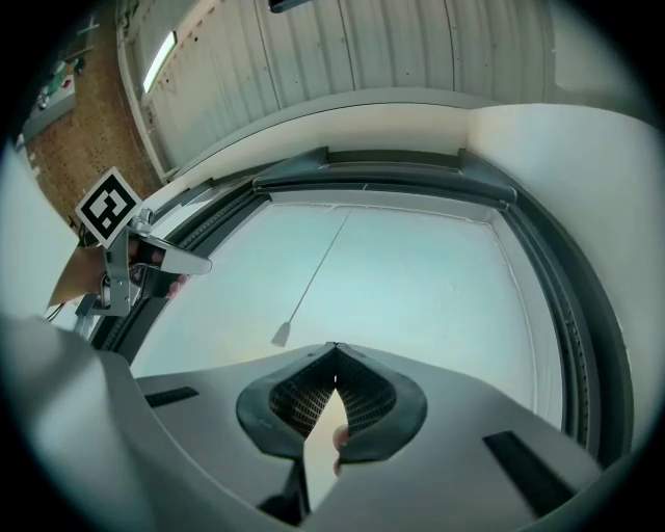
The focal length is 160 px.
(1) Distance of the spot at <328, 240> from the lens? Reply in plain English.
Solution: The depth of the spot at <328, 240> is 36 centimeters.
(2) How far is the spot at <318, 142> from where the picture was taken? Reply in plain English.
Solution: Along the camera's viewing axis, the spot at <318, 142> is 97 centimeters out.
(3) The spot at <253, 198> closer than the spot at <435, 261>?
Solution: No.
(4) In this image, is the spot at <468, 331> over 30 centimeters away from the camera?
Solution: No.
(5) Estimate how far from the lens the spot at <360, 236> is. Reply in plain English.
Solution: In camera coordinates, the spot at <360, 236> has a depth of 36 centimeters.
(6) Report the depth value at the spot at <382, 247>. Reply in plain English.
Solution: From the viewpoint of this photo, the spot at <382, 247> is 32 centimeters away.
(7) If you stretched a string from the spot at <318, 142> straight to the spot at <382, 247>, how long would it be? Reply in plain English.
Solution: Measured in 3D, the distance from the spot at <318, 142> to the spot at <382, 247> is 111 centimeters.
